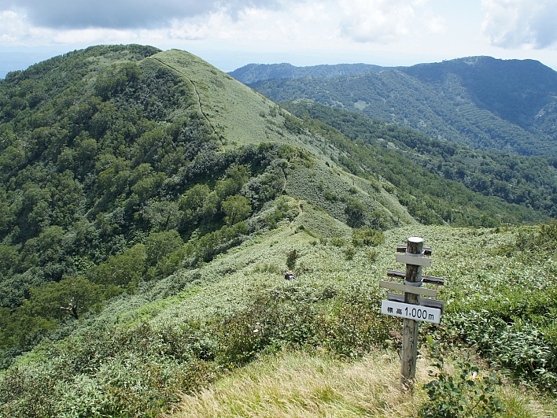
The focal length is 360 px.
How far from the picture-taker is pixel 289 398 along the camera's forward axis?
20.7ft

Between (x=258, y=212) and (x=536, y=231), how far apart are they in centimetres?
3470

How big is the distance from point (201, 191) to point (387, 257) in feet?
138

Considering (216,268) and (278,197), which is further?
(278,197)

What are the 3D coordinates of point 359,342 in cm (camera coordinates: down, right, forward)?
(316, 192, 856)

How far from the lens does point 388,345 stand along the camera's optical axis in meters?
8.48

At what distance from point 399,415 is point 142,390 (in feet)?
17.8

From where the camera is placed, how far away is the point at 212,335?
36.0ft

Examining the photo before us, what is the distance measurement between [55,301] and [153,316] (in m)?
21.5

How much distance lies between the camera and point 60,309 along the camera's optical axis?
3810cm

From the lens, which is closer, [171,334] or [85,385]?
[85,385]

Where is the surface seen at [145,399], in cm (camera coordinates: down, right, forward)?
(398, -279, 759)

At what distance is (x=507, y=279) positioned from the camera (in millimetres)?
11127

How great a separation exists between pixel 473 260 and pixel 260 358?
12.1 m

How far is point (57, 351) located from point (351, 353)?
13.4 metres

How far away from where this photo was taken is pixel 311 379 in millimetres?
6714

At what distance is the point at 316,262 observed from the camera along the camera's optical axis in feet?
77.5

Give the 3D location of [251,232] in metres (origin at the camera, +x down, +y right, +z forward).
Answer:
(2.96, -3.39, 45.24)

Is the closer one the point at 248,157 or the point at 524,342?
the point at 524,342

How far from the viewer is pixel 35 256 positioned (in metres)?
63.4

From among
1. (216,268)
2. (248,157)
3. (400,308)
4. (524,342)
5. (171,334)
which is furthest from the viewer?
(248,157)

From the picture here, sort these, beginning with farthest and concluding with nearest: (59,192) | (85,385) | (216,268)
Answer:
(59,192) > (216,268) > (85,385)

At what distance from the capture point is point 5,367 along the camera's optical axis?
28642 mm
